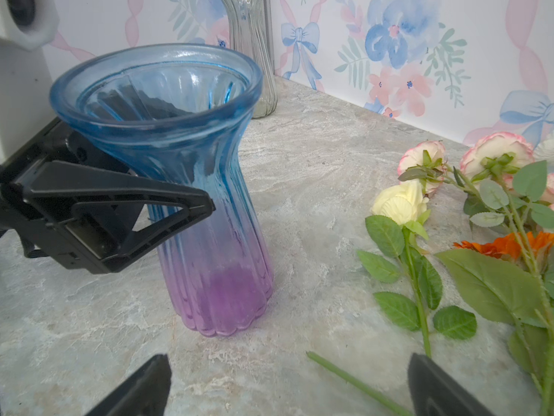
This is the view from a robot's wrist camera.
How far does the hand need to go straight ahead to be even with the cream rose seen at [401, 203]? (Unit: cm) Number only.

23.8

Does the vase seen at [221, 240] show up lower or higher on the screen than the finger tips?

higher

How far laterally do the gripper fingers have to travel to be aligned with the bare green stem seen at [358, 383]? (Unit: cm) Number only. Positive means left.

-6.5

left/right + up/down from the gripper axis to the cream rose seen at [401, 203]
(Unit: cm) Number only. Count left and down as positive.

(-14.8, 3.6)

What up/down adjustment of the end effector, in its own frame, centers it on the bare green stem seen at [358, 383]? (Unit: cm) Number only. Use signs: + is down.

13.8

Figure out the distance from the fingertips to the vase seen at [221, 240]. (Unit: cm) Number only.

10.9

